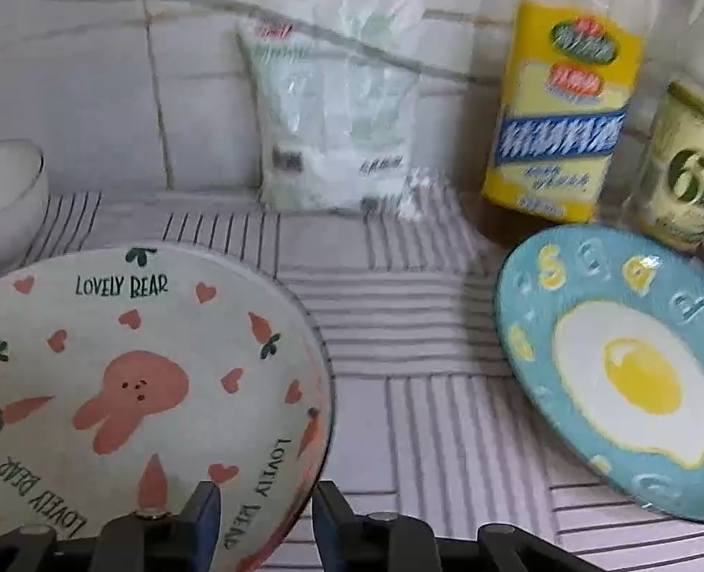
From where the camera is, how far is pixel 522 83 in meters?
0.27

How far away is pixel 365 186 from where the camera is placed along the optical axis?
1.056ft

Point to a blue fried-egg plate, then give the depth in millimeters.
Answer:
(641,373), 268 millimeters

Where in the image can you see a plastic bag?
(334, 117)

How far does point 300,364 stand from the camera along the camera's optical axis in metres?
0.19

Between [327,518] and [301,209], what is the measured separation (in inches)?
10.18

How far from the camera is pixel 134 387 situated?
0.21 meters

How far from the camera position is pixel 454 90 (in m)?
0.34

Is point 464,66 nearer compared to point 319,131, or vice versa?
point 319,131

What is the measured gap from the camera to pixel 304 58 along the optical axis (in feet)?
0.92

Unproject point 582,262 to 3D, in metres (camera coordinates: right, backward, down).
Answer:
(0.145, -0.315, -0.019)

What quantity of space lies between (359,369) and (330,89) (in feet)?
0.51

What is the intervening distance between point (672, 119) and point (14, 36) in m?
0.42

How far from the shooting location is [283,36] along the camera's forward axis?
0.915 ft

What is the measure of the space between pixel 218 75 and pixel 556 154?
8.38 inches

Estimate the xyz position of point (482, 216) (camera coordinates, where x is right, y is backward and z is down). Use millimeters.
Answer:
(87, -346, -47)

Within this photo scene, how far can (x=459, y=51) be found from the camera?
32.3cm

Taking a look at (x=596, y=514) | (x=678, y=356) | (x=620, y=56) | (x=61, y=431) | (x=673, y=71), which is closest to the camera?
(x=61, y=431)

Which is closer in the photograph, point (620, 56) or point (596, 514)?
point (596, 514)
